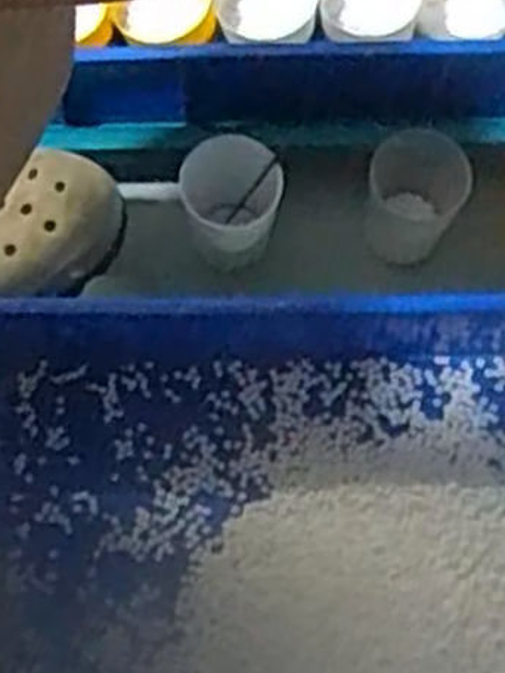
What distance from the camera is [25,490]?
0.72 meters

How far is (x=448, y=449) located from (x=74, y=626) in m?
0.24

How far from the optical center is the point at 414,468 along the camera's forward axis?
0.72 m

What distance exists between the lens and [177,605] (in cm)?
70.6

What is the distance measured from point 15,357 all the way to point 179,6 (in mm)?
235

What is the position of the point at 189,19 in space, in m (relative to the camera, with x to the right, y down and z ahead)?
(-0.037, -0.186, 0.679)

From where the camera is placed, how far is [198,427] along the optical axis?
2.380 ft

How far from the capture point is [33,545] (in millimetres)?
711

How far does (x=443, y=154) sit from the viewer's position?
2.430ft

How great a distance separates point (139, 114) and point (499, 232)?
257 millimetres

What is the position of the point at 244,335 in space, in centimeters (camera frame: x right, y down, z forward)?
(-0.5, -0.1, 73.3)

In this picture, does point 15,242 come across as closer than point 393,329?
Yes

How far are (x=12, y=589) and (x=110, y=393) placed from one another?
12.5 centimetres

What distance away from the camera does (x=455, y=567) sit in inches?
27.42

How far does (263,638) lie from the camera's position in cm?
69.9

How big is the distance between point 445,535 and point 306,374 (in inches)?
4.87

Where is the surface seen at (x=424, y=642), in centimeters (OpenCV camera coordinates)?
(9.5, 16.7, 68.1)

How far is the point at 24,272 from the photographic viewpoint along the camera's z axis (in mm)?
674

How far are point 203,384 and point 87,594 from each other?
13.9 cm
